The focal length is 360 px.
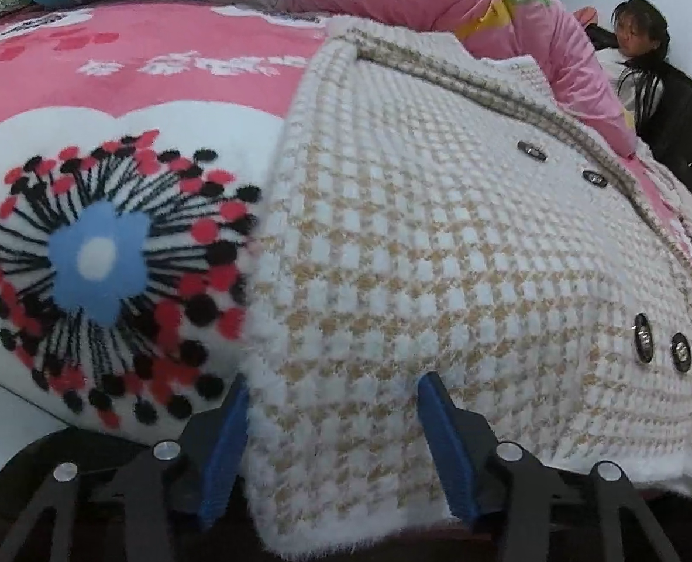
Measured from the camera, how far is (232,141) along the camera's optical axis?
15.0cm

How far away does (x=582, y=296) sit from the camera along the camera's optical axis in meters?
0.140

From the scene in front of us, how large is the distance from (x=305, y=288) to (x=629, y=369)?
0.528 feet

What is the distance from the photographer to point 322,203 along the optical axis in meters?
0.124

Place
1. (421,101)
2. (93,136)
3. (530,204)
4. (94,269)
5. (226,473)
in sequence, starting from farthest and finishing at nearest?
(421,101)
(530,204)
(93,136)
(94,269)
(226,473)

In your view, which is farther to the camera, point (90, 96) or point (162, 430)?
point (90, 96)

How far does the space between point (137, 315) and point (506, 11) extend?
811mm

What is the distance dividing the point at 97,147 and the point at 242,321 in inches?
4.14

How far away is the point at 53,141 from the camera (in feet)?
0.385

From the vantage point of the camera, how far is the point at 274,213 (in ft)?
0.390

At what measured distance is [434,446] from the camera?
0.091 meters

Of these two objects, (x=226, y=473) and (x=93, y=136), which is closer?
(x=226, y=473)

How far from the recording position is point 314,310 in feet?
0.350

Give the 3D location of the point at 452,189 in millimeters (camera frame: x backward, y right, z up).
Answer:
(-164, 51, 44)

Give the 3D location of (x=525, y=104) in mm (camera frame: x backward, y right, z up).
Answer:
(-291, 177, 174)

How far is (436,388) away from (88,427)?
0.134 meters

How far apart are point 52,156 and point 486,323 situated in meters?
0.193

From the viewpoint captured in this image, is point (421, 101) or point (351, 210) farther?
point (421, 101)

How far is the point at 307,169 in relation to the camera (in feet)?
0.434

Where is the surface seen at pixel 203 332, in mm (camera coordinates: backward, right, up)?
(-110, -47, -17)

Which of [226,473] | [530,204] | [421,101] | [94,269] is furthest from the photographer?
[421,101]

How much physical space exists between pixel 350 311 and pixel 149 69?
22.0 centimetres

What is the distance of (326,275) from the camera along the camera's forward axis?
0.111 meters
